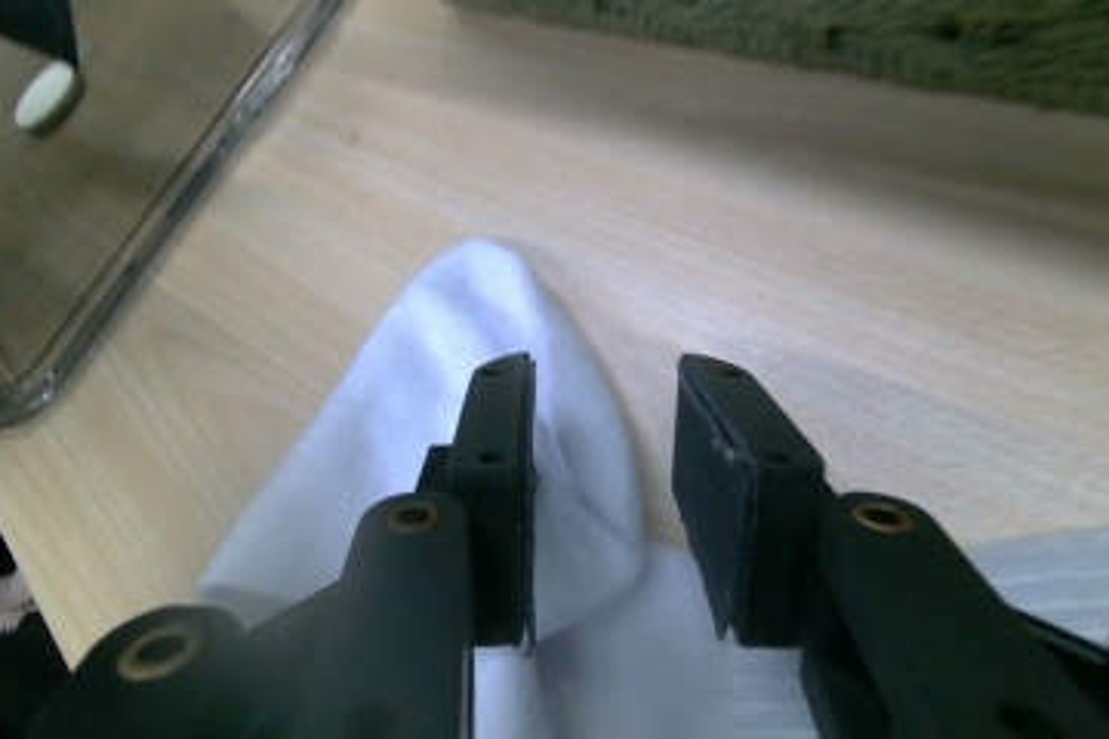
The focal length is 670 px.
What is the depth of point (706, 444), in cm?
8.0
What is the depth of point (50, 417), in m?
0.20
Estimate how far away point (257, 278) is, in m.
0.18
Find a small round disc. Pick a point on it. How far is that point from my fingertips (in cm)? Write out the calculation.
Where the fingertips would meet: pixel (600, 406), depth ≈ 11.2 cm
Small round disc: pixel (50, 93), depth ≈ 28.8 cm
Ahead = object depth - fingertip depth = 28.8 - 11.2 = 17.6 cm
Right of the fingertips ≈ -22.4 cm
Down from the fingertips ≈ -12.5 cm
Distance = √(ahead² + right² + down²) = √(17.6² + (-22.4)² + (-12.5)²) = 31.1 cm
